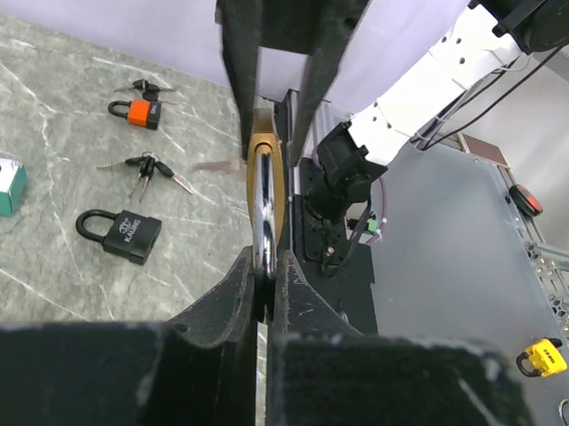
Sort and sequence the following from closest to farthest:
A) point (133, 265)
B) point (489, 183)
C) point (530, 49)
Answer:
1. point (530, 49)
2. point (133, 265)
3. point (489, 183)

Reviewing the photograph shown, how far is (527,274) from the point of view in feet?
2.387

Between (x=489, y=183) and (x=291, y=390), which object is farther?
(x=489, y=183)

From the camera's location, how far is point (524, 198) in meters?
0.851

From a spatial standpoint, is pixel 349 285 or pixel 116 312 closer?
pixel 116 312

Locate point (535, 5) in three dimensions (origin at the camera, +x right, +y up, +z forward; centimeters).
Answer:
(23.0, 19.0, 35.2)

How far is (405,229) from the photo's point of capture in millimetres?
664

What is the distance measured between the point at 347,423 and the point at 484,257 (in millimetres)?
768

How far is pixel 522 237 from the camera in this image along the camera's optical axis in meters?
0.796

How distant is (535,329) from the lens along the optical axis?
0.647m

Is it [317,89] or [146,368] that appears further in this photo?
[317,89]

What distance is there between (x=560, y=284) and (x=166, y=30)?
873 millimetres

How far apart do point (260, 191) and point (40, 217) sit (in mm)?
403

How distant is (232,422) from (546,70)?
1034 mm

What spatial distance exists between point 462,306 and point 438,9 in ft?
1.639

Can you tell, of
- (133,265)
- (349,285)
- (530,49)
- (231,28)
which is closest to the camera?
(231,28)

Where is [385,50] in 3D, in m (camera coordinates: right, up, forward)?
(0.186, 0.301, 0.718)

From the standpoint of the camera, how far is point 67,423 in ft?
0.098

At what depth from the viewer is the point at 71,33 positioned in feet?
2.212

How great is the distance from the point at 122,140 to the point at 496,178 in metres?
0.799

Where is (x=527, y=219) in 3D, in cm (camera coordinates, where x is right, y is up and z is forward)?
(53.2, -1.4, 84.6)

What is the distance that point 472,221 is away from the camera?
758 mm

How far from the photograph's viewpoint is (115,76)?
0.619 meters
